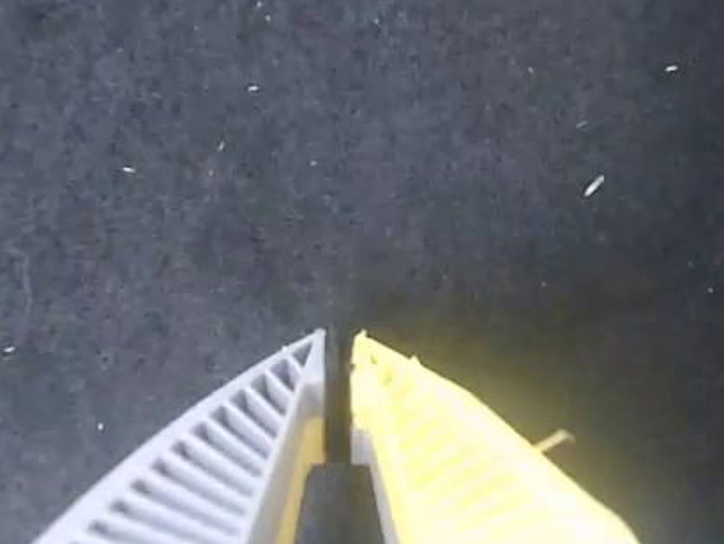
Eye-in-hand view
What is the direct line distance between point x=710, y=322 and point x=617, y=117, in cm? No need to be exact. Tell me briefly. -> ~4 centimetres
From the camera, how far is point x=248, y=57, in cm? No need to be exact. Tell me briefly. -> About 14 centimetres from the camera.
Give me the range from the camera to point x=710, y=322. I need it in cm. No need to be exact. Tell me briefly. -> Roughly 13 centimetres.
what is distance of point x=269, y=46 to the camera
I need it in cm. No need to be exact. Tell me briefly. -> It's about 14 centimetres away.
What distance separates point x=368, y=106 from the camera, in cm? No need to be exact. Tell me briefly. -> It's 14 centimetres away.
